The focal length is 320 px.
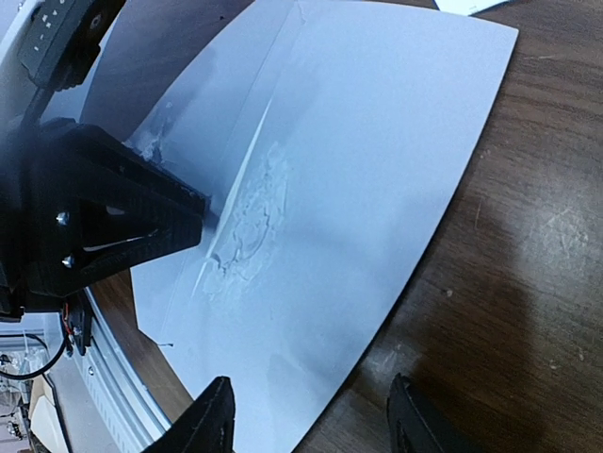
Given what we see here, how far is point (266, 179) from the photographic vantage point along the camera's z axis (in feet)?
0.446

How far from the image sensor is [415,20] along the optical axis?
10.1 centimetres

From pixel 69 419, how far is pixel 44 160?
1.888 ft

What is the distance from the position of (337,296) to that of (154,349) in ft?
0.495

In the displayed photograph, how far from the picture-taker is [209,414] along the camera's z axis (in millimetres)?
70

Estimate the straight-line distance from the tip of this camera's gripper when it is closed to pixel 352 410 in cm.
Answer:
2.6

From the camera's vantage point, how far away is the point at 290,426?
11.9 cm

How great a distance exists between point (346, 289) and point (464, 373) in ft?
0.164

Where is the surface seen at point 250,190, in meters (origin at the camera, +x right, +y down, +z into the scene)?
(-0.025, -0.015, 0.141)

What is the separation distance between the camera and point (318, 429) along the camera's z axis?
0.113m

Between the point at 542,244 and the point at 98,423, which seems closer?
the point at 542,244

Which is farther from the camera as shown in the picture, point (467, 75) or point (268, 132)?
point (268, 132)

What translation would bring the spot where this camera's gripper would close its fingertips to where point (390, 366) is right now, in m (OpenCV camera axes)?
(0.027, -0.006, 0.008)

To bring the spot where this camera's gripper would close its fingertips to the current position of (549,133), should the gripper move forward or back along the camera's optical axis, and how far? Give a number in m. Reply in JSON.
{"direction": "back", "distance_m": 0.017}

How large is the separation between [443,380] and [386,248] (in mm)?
48

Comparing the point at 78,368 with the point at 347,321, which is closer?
the point at 347,321

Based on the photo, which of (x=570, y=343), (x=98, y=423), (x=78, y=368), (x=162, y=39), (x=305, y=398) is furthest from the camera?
(x=78, y=368)

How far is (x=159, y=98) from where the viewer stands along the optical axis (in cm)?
21.3

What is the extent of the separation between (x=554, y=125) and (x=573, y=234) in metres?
0.034

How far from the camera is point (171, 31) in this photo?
0.731 feet

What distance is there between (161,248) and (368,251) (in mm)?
92

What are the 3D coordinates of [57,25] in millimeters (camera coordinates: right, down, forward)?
(-90, -72, 75)

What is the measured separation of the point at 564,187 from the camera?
0.072 metres

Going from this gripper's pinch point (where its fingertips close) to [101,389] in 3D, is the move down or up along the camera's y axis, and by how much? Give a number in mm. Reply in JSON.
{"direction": "down", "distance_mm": 116}

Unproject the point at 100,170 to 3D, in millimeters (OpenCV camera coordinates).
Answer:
(-82, -22, 108)

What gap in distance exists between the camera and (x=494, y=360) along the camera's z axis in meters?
0.080

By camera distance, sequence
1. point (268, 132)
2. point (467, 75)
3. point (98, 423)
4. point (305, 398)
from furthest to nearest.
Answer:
point (98, 423)
point (268, 132)
point (305, 398)
point (467, 75)
